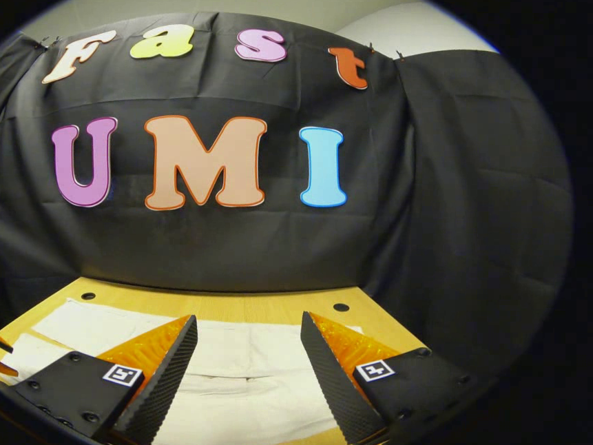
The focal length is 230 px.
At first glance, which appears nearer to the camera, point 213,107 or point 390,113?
point 213,107

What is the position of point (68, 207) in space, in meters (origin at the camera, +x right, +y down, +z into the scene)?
(-0.603, -0.048, 0.350)

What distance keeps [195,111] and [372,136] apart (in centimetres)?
55.0

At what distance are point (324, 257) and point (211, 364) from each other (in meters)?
0.445

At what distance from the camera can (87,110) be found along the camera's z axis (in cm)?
31.3

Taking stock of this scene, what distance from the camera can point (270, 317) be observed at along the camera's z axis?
503 millimetres

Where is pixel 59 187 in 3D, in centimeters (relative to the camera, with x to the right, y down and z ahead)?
(-62.2, -11.5, 32.0)

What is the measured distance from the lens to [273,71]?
51.5cm

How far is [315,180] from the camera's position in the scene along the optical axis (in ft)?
1.966

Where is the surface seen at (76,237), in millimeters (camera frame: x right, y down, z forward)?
(-603, 50, 381)

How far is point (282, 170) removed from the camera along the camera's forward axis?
56.0 cm

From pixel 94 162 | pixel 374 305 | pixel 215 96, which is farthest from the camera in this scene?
pixel 374 305

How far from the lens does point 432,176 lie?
2.131 feet

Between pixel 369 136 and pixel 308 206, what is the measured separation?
35.1cm

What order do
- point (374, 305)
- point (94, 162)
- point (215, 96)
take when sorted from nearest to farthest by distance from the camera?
1. point (94, 162)
2. point (215, 96)
3. point (374, 305)

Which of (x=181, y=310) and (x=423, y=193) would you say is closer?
(x=181, y=310)

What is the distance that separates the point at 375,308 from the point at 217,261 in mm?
490

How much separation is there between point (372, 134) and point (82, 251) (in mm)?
1003

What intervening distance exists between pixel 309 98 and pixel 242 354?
763mm

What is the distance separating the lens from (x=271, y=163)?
1.795 feet

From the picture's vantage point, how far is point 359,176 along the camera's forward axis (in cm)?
65.6

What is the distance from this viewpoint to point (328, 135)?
598 millimetres
